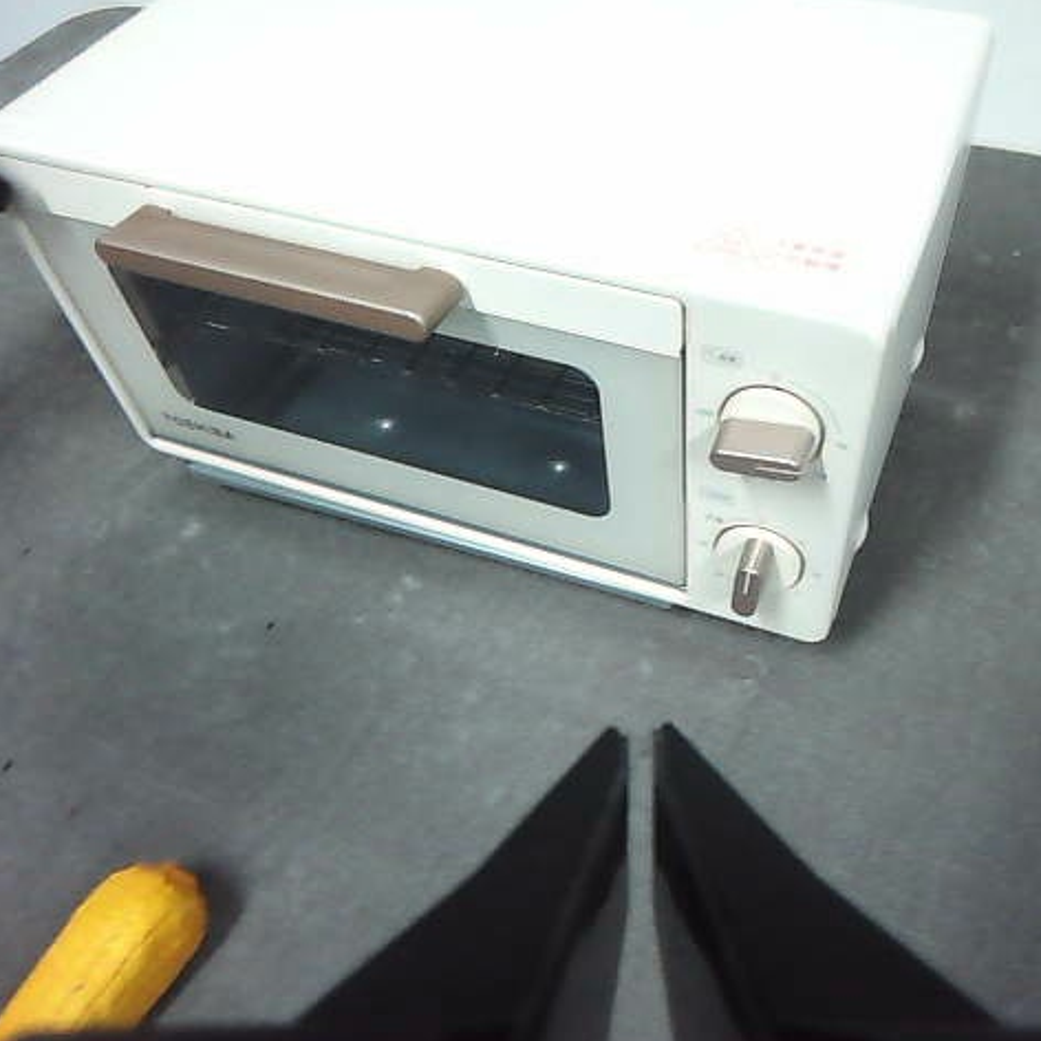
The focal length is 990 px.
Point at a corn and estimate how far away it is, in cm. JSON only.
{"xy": [113, 953], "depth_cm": 34.9}
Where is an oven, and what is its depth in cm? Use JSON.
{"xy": [510, 124], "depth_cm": 37.4}
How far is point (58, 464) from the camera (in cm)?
55.4
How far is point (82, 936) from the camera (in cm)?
35.1
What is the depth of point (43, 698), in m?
0.46
